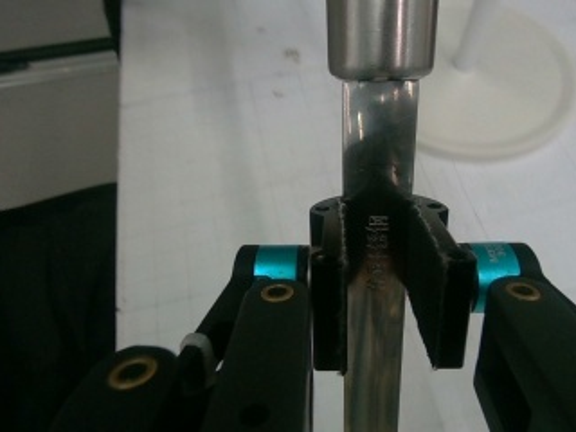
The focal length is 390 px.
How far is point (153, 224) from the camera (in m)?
0.302
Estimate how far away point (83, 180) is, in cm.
110.4
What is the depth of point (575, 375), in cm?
5.1
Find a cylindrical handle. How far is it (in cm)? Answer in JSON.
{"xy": [380, 31], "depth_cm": 9.1}
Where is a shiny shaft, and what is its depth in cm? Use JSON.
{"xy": [378, 103], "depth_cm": 9.7}
